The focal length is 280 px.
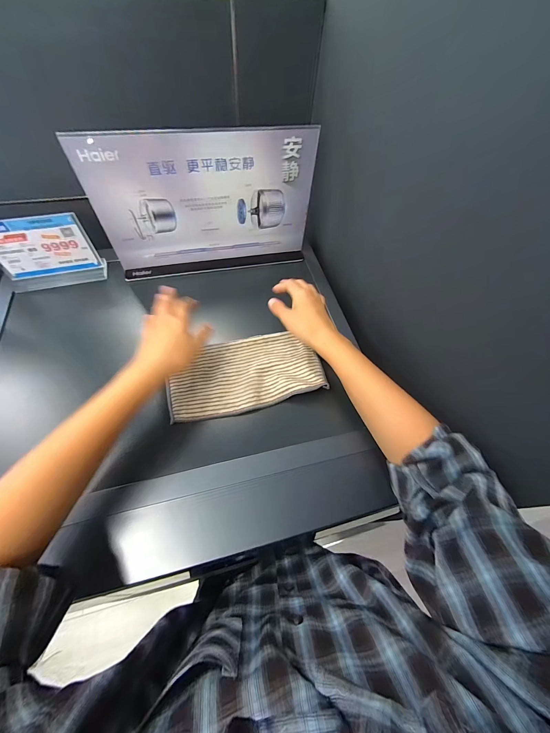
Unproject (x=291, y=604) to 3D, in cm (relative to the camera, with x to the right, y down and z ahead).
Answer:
(1.6, 23.7, 27.4)

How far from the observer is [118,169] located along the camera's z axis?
0.392 m

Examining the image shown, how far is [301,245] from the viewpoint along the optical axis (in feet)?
1.884

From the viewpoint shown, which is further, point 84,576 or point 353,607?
point 84,576

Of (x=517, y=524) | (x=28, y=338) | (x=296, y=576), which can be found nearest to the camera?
(x=517, y=524)

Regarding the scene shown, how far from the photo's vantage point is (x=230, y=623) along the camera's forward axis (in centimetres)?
26.9

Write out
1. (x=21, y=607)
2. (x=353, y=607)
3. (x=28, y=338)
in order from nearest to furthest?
(x=21, y=607) → (x=353, y=607) → (x=28, y=338)

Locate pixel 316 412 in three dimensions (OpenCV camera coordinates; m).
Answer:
(0.064, 0.072, 0.431)

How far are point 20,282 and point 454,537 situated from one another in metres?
0.730

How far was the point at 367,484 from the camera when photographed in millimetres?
406

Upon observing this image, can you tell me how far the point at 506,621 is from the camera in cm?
18.9

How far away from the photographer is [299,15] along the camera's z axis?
1.377 feet

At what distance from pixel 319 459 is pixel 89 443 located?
309mm

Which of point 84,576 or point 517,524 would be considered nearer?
point 517,524

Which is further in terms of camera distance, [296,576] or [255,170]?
[255,170]

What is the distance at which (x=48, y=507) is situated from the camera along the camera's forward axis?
248 millimetres

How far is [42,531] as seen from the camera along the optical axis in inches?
9.70

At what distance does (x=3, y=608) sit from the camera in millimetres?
195

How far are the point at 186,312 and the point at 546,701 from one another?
44.6 centimetres

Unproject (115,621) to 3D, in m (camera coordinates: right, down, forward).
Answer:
(-0.293, 0.467, 0.505)

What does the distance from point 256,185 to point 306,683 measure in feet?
1.881

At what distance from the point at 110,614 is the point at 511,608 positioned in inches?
24.65

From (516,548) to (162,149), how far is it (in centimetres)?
59.4
